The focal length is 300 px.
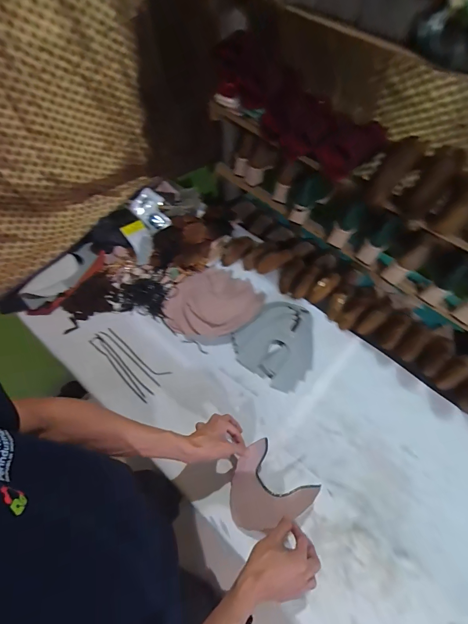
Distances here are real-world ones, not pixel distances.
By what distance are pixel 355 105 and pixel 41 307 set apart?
1128mm

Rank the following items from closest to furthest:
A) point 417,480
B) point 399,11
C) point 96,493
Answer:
point 96,493 < point 399,11 < point 417,480

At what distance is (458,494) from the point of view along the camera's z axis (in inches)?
25.05

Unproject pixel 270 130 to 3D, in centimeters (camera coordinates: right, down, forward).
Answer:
(9.9, -49.5, 82.4)

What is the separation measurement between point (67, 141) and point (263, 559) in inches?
43.19

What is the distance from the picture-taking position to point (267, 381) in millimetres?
765

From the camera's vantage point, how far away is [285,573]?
0.462 metres

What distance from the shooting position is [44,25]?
2.213 feet

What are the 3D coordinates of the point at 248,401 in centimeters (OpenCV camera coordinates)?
(3.5, 22.1, 74.7)

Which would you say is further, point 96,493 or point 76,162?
point 76,162

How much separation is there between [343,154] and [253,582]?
871mm

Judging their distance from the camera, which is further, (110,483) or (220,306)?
(220,306)

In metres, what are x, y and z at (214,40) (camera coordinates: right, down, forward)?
(-0.053, -0.734, 0.815)

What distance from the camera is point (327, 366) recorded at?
0.793 metres

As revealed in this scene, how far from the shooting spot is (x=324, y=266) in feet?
3.581

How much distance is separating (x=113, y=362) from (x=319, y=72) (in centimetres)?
119.0

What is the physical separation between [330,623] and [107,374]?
2.188 feet

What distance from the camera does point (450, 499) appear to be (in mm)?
634

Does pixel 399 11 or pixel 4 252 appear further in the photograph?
pixel 4 252

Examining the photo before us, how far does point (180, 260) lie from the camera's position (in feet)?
2.968

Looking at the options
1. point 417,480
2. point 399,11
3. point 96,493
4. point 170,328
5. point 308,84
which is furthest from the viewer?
point 308,84

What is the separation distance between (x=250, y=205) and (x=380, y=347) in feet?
2.430

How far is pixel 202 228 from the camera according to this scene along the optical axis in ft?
3.133
